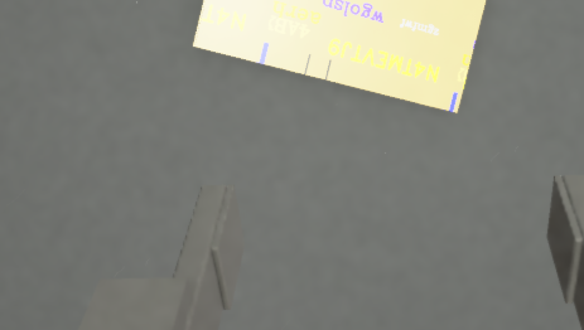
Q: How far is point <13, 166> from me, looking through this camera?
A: 39.8 cm
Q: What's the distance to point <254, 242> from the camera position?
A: 43.3 cm
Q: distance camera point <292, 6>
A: 40.4 cm
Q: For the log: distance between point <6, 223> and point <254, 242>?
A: 13.0 cm
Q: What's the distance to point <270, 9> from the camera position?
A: 40.2 cm
